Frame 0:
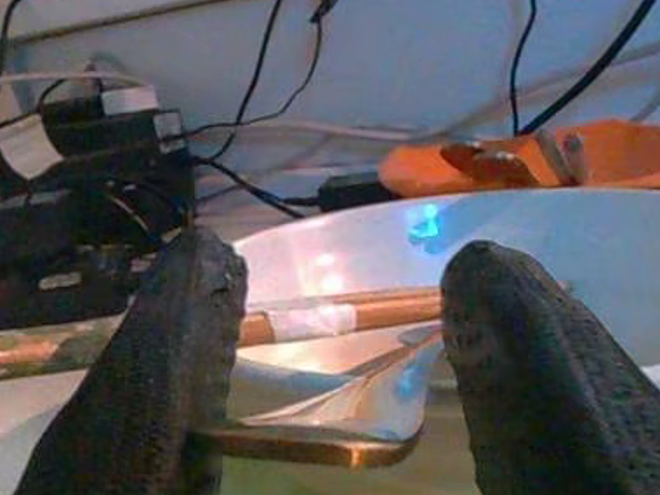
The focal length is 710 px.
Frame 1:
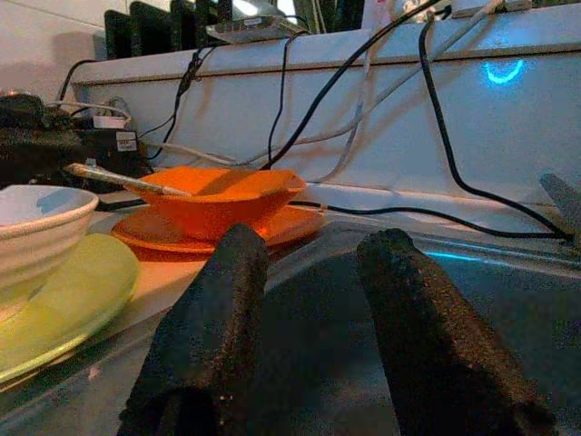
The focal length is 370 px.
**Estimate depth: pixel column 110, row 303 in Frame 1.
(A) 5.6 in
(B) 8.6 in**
B

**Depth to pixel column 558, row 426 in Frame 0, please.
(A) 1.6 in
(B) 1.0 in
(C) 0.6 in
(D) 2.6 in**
D

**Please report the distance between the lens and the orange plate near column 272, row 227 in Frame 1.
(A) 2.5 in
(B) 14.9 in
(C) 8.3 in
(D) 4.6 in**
B

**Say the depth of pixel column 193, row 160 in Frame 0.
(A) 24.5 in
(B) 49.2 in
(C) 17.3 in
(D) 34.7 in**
A

